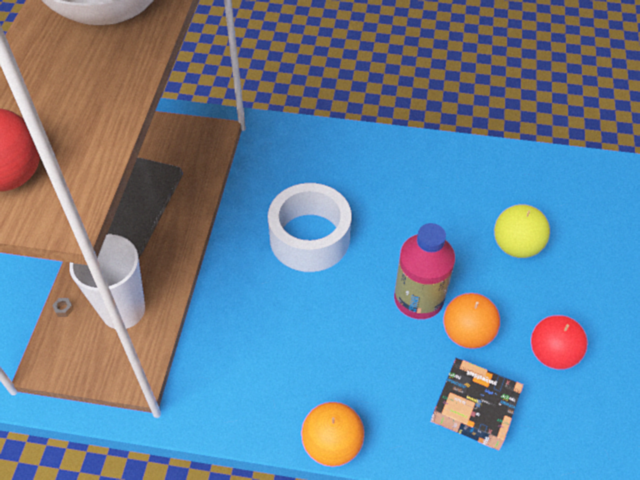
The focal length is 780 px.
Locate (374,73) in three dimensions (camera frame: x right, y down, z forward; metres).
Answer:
(0.170, -0.520, 2.445)

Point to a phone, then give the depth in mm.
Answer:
[144,201], 998 mm

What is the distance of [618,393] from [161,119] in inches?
27.03

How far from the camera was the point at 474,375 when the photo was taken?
0.850 metres

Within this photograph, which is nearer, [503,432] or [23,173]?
[23,173]

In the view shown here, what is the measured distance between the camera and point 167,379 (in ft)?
2.888

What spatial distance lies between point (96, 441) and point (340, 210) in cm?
38.6

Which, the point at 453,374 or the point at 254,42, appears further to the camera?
the point at 254,42

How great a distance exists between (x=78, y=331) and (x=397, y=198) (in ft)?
1.419

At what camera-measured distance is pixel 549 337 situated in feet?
2.802

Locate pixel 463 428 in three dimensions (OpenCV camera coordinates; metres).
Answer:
(0.152, 0.200, 0.829)

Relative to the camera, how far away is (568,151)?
3.540 ft

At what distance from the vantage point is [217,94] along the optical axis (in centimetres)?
239.0

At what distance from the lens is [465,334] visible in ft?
2.838

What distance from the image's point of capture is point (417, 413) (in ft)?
2.812

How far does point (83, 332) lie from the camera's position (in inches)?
35.36

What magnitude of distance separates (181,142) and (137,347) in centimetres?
31.3

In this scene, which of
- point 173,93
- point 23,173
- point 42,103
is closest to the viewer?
point 23,173

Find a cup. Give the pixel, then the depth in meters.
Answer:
(115,270), 0.893 meters
